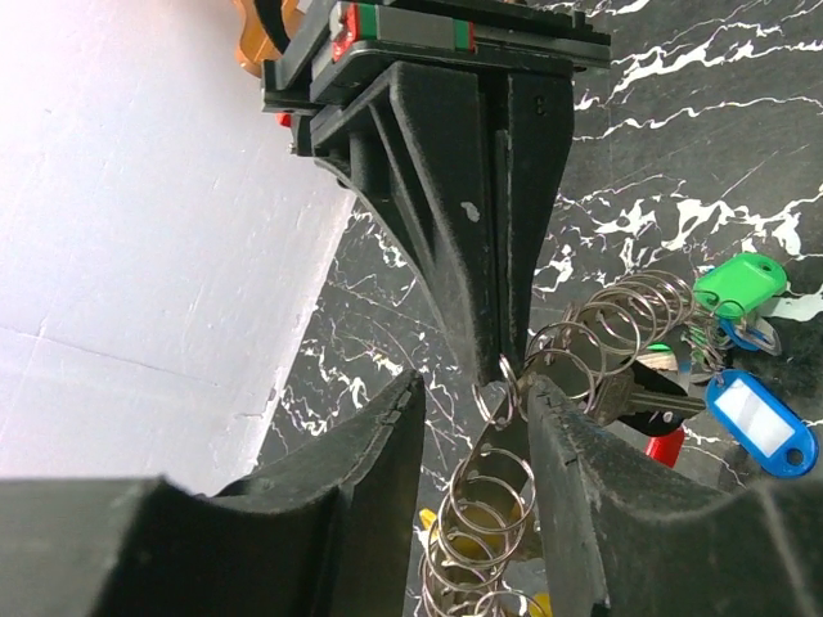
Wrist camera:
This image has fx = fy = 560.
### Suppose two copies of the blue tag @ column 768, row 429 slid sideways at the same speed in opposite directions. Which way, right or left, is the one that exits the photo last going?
Left.

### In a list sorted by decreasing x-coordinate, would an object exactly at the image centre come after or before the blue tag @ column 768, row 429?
After.

